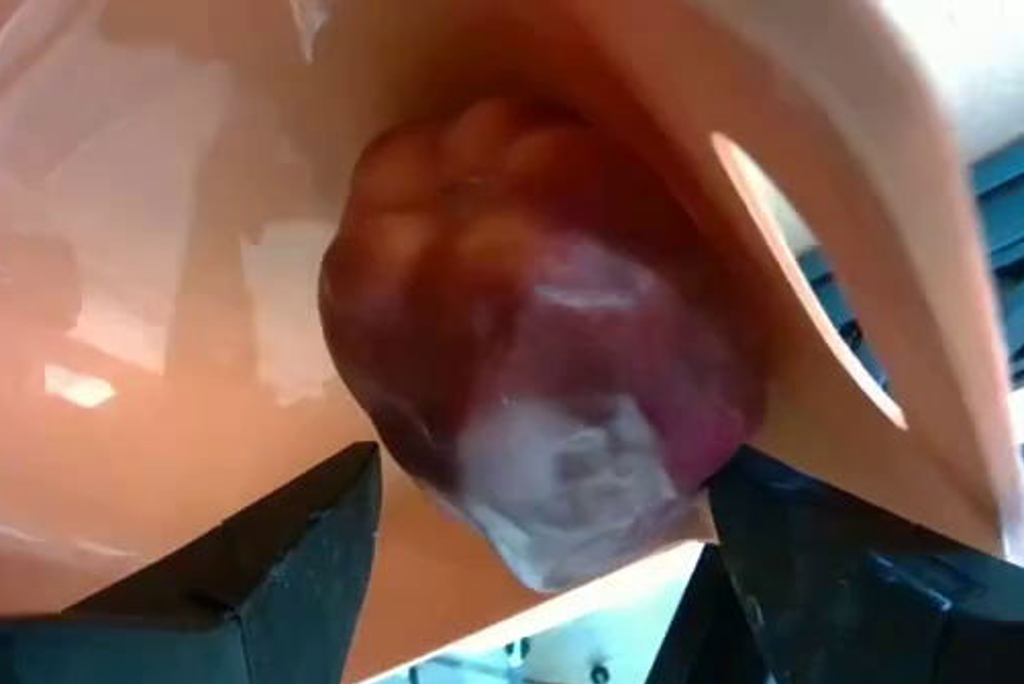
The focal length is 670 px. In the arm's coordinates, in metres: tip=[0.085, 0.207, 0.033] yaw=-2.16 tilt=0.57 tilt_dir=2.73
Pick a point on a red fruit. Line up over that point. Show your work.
Red fruit: at (553, 384)
Going straight down, the gripper lands at: (562, 478)
Error right in the image ~ -0.004 m
Error up in the image ~ 0.027 m
Image right, in the arm's axes = (cos(yaw), sin(yaw)) = (cos(-2.16), sin(-2.16)) = (-0.556, -0.831)
Image up, in the arm's axes = (-sin(yaw), cos(yaw)) = (0.831, -0.556)
Move = error right * image right + error up * image up = -0.004 * (-0.556, -0.831) + 0.027 * (0.831, -0.556) = (0.025, -0.012) m
Goal = tip + move = (0.085, 0.207) + (0.025, -0.012) = (0.110, 0.195) m
Length of the move = sqrt(0.025**2 + (-0.012)**2) = 0.028 m
Already lined up (within 0.02 m)? 0.028 >= 0.02, so no
